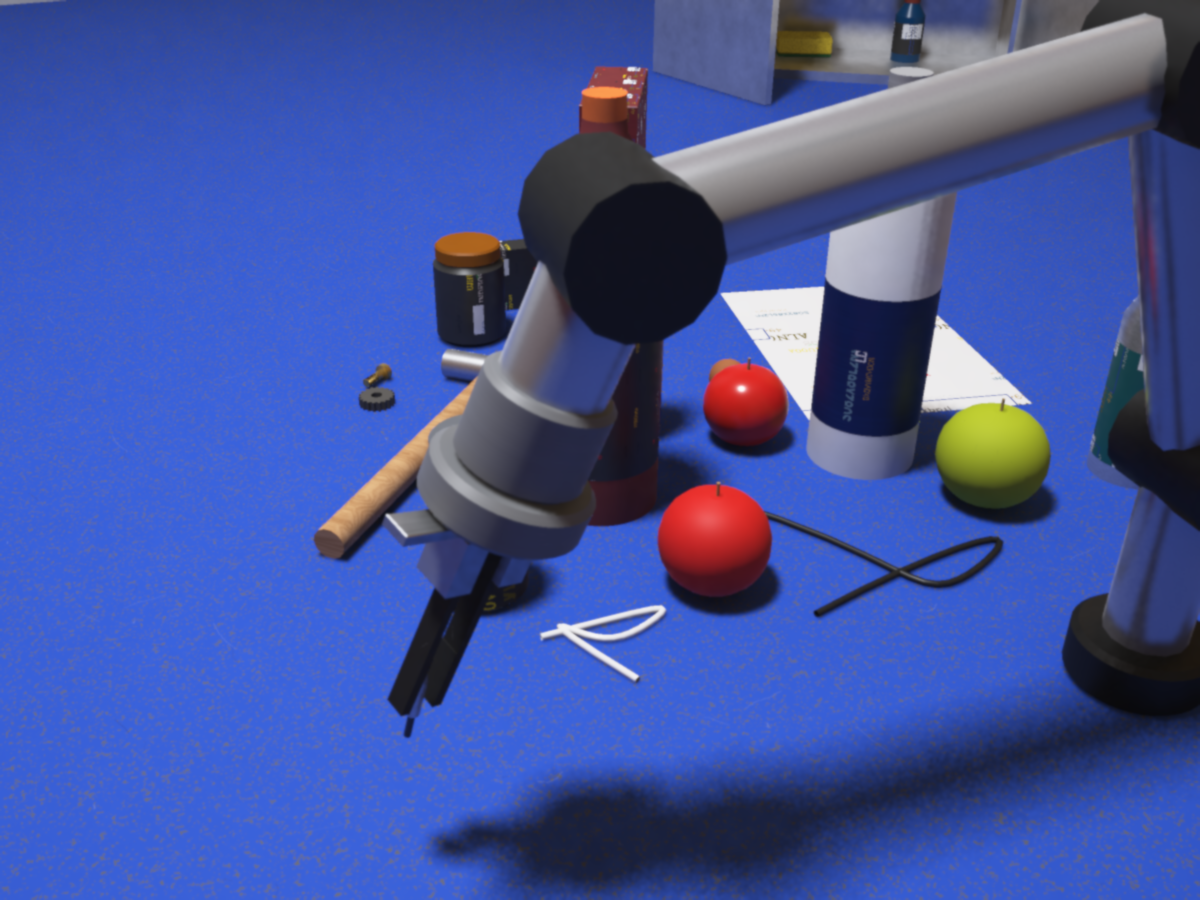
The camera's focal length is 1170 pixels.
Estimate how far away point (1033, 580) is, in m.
0.827
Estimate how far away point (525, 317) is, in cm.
47.4
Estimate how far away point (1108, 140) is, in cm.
51.5
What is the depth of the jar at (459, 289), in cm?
111.9
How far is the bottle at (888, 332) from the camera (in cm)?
87.2
